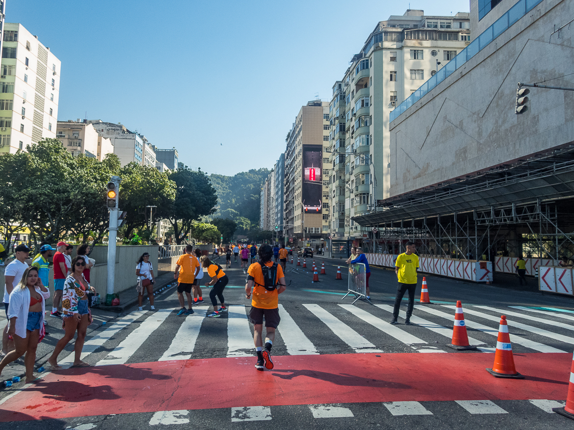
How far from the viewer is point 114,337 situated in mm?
8057

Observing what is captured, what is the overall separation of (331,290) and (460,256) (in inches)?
965

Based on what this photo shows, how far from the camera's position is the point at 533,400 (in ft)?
15.6

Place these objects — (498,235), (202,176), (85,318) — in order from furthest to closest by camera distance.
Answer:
1. (202,176)
2. (498,235)
3. (85,318)

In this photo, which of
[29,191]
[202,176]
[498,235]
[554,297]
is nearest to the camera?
[554,297]

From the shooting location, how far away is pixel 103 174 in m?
30.1

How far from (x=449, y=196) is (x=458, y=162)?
4973 mm

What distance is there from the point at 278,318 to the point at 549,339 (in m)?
5.76

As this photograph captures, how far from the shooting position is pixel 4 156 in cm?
2830

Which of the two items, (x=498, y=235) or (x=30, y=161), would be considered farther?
(x=498, y=235)

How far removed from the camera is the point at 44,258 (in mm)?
8915

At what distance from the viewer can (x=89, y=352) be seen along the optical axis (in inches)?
275

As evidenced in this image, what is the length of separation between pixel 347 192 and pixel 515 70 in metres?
38.4

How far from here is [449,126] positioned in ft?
112

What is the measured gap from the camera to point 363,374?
567 cm

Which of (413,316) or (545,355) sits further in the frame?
(413,316)

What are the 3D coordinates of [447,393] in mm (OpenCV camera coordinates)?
(1979, 2206, 4947)

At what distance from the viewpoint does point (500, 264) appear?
30310 millimetres

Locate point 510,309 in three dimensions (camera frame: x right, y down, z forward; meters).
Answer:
(6.84, 2.90, 12.33)

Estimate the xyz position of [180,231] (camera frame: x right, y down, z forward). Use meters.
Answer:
(-14.65, 2.34, 55.64)

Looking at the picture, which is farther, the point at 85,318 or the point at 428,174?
the point at 428,174

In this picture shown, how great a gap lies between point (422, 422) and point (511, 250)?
113 ft

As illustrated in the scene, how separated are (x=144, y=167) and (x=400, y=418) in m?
36.8
